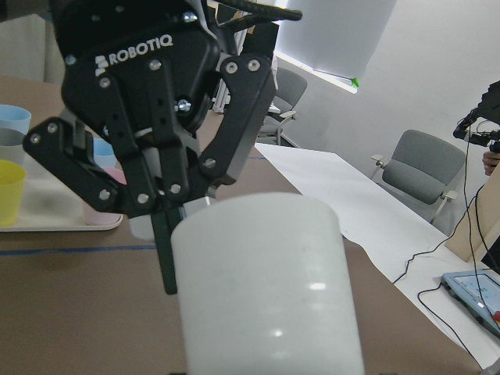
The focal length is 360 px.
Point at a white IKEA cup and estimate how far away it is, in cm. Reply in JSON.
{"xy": [266, 302], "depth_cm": 11.1}
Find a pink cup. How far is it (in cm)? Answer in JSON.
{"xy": [94, 218], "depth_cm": 59.9}
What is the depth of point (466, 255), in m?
1.197
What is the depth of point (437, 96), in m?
2.662
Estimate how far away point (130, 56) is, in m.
0.180
